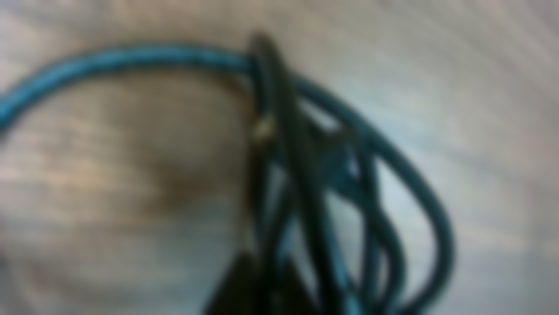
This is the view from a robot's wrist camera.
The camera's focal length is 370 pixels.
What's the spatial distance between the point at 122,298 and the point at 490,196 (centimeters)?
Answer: 23.3
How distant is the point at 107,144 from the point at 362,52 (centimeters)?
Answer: 10.7
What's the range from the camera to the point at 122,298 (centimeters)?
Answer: 12.4
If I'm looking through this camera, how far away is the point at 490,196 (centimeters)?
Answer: 25.3
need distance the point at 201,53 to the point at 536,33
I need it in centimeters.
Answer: 22.8
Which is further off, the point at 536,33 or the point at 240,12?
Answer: point at 536,33
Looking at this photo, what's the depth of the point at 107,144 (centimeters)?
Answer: 10.9
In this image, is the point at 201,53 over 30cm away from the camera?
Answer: no
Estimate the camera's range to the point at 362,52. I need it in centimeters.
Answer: 15.7
